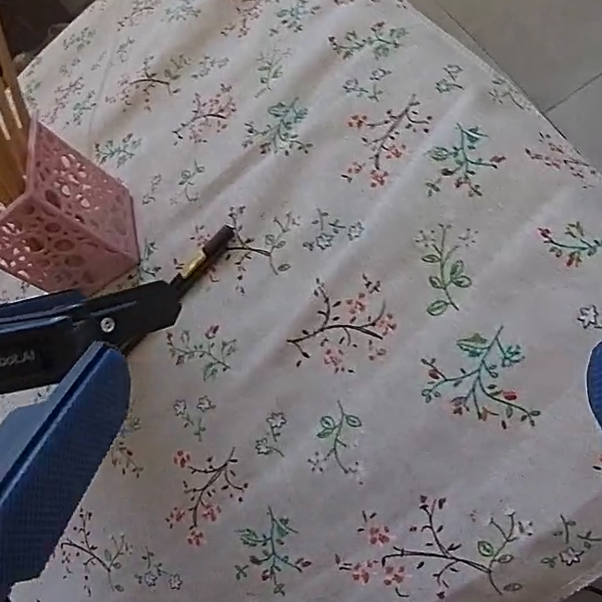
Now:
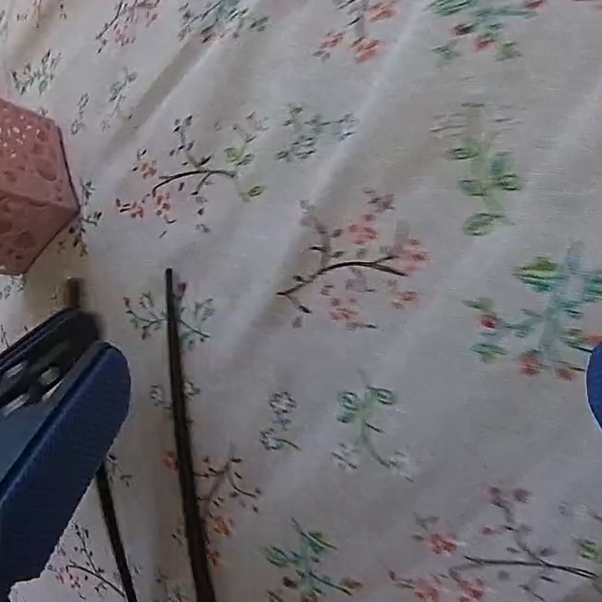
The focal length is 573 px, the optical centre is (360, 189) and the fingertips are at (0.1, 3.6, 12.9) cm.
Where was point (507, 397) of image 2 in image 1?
[439, 429]
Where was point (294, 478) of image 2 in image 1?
[276, 476]
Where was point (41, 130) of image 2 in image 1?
[118, 194]
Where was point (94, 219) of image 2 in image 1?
[152, 271]
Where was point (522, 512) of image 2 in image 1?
[441, 516]
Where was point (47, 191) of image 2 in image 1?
[118, 241]
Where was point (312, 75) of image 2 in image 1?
[337, 191]
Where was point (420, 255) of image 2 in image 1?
[392, 325]
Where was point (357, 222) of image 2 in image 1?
[352, 298]
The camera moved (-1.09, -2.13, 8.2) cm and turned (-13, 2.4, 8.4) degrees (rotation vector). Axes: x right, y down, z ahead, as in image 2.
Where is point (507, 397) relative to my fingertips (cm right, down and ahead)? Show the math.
Same point in image 1: (439, 429)
Lens distortion: large, but it has little effect on this depth
Corrected for the turn = (439, 429) rotated by (13, -2.4, -8.4) degrees = (433, 276)
Parallax in y = 276 - 397 = -121 px
Pixels from centre = 276 - 189 = 87 px
Depth = (focal length × move down - pixels from centre × move ahead) / parallax = (573 × (-2.13) - 87 × 8.2) / (-121) = (-1220.49 - 713.4) / (-121) = -1933.89 / (-121) = 16.0 cm
Right of the camera ≈ 4.4 cm
Down from the camera ≈ 6.3 cm
Offset = (right, down, depth) - fingertips = (4.4, 6.3, 16.0) - (0.1, 3.6, 12.9) = (4.3, 2.7, 3.1) cm
Would the fingertips close on that exact spot? no
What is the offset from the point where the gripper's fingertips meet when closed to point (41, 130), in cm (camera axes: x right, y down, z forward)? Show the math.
Same point in image 1: (118, 194)
Lens distortion: too large to triangulate
Depth ≈ 28.1 cm
Right of the camera ≈ -17.7 cm
Down from the camera ≈ -3.3 cm
Offset = (right, down, depth) - fingertips = (-17.7, -3.3, 28.1) - (0.1, 3.6, 12.9) = (-17.8, -6.9, 15.2) cm
Would the fingertips close on that exact spot? no
